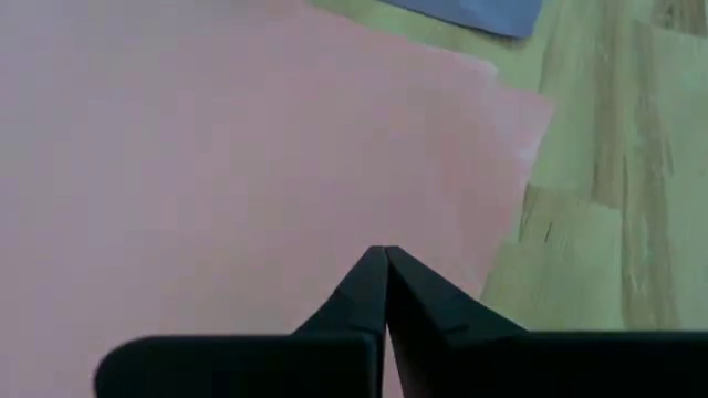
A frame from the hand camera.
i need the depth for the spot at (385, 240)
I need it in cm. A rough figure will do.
roughly 16 cm
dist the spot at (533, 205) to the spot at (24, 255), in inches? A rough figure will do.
roughly 9 in
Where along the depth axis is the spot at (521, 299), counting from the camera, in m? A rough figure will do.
roughly 0.15 m
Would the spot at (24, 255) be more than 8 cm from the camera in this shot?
yep
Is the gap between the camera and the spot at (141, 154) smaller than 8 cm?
nope
